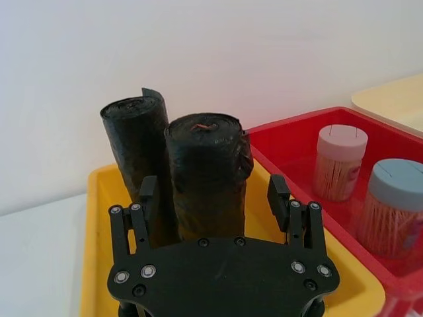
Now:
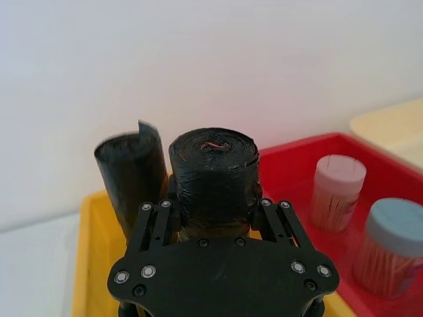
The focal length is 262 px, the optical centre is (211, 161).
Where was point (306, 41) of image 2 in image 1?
[306, 16]
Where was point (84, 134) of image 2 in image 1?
[89, 112]
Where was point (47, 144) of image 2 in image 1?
[54, 122]
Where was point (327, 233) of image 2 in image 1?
[331, 202]
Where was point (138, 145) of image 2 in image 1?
[142, 105]
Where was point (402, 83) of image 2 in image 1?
[404, 59]
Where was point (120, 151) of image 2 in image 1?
[125, 110]
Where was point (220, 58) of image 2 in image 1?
[220, 34]
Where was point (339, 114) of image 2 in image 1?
[341, 92]
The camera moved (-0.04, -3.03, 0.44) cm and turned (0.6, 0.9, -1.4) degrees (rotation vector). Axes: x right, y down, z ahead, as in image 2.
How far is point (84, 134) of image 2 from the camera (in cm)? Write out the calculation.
Match in image 1: (89, 112)
Lens distortion: small
With the camera's turn undone = (89, 112) rotated by (-0.6, -0.9, 1.4) degrees = (85, 111)
Parallax in y = 111 − 134 = -23 px
Pixels from centre = 111 − 161 = -50 px
Depth = (focal length × move down − pixels from centre × move ahead) / parallax = (262 × (-3.03) − (-50) × 0.44) / (-23) = (-793.86 − (-22)) / (-23) = -771.86 / (-23) = 33.6 cm
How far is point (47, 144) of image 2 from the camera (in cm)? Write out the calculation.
Match in image 1: (54, 122)
Lens distortion: small
With the camera's turn undone = (54, 122) rotated by (-0.6, -0.9, 1.4) degrees = (50, 121)
Parallax in y = 121 − 144 = -23 px
Pixels from centre = 121 − 161 = -40 px
Depth = (focal length × move down − pixels from centre × move ahead) / parallax = (262 × (-3.03) − (-40) × 0.44) / (-23) = (-793.86 − (-17.6)) / (-23) = -776.26 / (-23) = 33.8 cm
